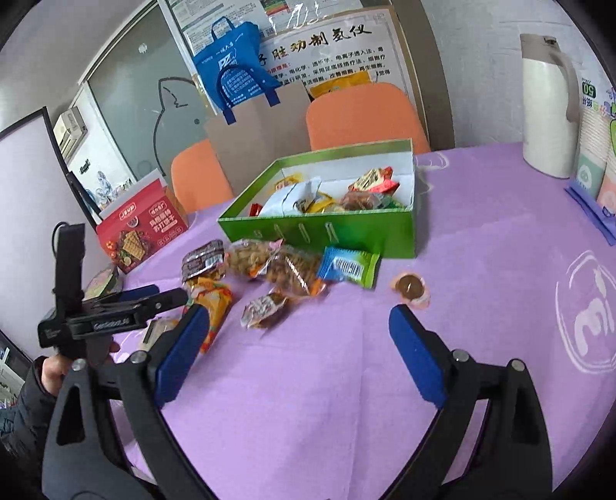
> With col = 1 - int(2 * x / width), which index would the red cracker box seen at (153,217) get, column 0 or column 1?
column 1
> Would it be wrong to say the red cracker box seen at (153,217) is in the right half of the picture?
yes
